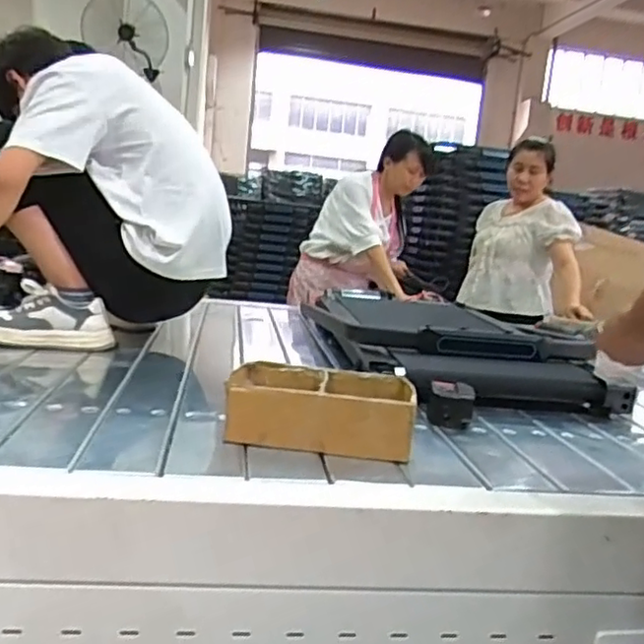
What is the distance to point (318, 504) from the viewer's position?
28.75 inches

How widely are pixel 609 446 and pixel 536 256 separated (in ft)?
5.544

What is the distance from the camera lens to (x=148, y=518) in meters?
0.706

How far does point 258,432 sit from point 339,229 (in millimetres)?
1827

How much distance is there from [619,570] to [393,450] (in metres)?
0.302

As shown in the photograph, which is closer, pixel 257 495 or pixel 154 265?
pixel 257 495

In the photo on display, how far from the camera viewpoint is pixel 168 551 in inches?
27.94

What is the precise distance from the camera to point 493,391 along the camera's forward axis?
134.5 centimetres

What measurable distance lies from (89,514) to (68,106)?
0.919m

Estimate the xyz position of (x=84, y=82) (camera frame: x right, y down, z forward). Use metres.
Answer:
(-0.479, -0.483, 1.332)

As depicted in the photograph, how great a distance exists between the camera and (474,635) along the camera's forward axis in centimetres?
77.6

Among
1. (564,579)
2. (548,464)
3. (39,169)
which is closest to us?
(564,579)

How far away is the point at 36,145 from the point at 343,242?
1.489 meters

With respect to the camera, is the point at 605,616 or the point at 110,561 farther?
the point at 605,616

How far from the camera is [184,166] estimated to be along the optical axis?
139.3 centimetres

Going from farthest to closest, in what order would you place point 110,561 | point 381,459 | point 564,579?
point 381,459 > point 564,579 > point 110,561

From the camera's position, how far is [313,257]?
270.2 centimetres

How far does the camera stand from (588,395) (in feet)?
4.068

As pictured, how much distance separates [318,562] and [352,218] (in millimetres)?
1991

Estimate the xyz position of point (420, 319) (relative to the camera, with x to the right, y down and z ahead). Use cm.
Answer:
(31.0, -0.8, 207.1)

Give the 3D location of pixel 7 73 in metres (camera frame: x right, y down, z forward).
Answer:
(-0.755, -0.597, 1.587)

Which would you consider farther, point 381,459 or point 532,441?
point 532,441

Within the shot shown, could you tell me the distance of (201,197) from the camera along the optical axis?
140.2cm
